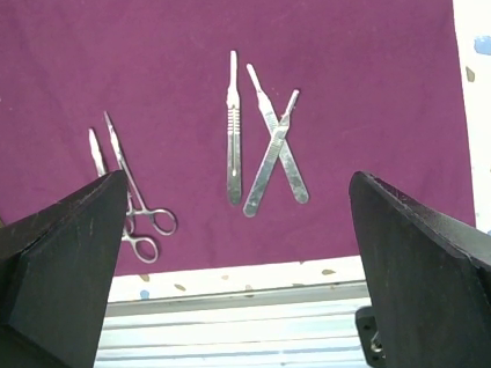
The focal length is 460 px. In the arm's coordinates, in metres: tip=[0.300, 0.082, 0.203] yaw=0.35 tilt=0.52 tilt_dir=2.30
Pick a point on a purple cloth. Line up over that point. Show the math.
Purple cloth: at (26, 15)
Where the gripper would land: (296, 50)
Offset right in the picture ≈ -0.208 m
Offset up in the picture ≈ 0.019 m
Picture right, in the arm's axes = (cos(yaw), sin(yaw)) = (cos(0.35), sin(0.35)) = (0.939, 0.343)
Picture up, in the arm's axes = (-sin(yaw), cos(yaw)) = (-0.343, 0.939)
Move = offset right * picture right + offset up * picture up = -0.208 * (0.939, 0.343) + 0.019 * (-0.343, 0.939) = (-0.202, -0.054) m
New position = tip + move = (0.300, 0.082) + (-0.202, -0.054) = (0.098, 0.028) m
Length of the move = sqrt((-0.202)^2 + (-0.054)^2) = 0.209 m
Lined up to begin with (within 0.02 m)? 0.209 >= 0.02, so no
